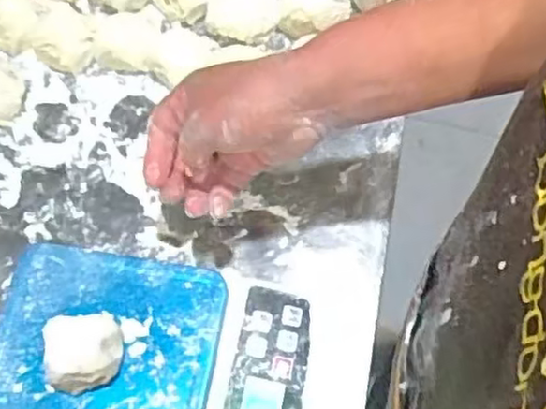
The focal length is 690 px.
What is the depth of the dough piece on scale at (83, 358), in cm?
43.8
